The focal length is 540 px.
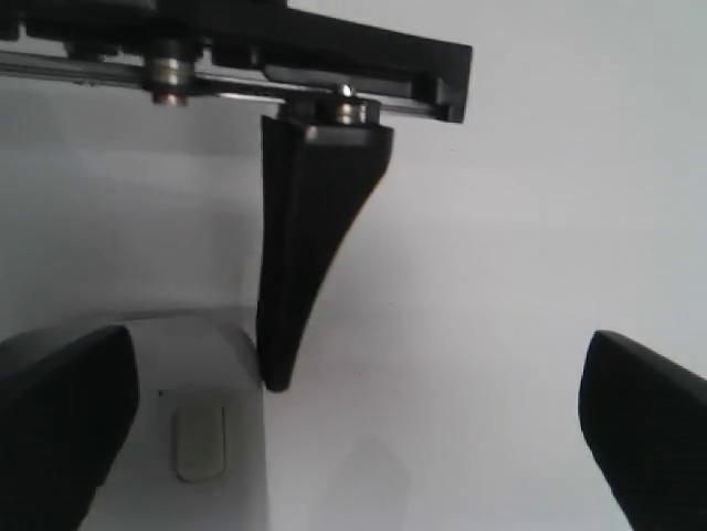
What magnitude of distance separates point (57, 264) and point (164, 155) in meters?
0.053

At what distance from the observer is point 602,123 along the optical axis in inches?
9.79

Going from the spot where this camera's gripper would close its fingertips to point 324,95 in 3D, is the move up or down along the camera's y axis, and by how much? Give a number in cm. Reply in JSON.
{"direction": "up", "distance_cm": 6.7}

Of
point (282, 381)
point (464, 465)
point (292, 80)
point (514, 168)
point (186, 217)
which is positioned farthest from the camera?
point (514, 168)

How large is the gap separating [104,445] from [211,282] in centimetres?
7.9

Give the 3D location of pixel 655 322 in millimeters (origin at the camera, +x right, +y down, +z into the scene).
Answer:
(113, 30, 206)

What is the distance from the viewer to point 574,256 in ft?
0.700

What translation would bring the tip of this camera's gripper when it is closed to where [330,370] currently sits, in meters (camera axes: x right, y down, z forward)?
(-0.009, 0.007, 0.056)

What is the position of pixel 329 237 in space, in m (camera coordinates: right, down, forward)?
(-0.005, -0.001, 0.127)

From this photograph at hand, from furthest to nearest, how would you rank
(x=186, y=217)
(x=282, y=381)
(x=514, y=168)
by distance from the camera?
(x=514, y=168), (x=186, y=217), (x=282, y=381)

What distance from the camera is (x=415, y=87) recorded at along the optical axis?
0.142m

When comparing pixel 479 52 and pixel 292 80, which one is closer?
pixel 292 80

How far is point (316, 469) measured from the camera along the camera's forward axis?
0.162 m

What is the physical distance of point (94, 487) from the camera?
105mm

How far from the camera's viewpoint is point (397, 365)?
18.1 cm

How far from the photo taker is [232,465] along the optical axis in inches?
5.31

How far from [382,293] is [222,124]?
9.0cm

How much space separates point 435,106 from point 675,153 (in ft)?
0.528

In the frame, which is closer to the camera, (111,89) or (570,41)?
(111,89)

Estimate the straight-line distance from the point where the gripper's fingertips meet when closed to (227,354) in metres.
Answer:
0.045

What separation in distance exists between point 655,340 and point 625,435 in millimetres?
115

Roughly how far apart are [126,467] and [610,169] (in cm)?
21.3

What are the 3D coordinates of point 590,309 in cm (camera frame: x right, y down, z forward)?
(8.8, 2.5, 20.4)

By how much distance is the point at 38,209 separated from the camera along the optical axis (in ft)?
0.601

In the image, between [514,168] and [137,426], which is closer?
[137,426]

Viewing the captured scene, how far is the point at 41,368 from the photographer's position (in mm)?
94

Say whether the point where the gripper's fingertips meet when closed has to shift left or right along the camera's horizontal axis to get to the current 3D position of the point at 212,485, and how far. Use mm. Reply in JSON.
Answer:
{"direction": "left", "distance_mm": 35}
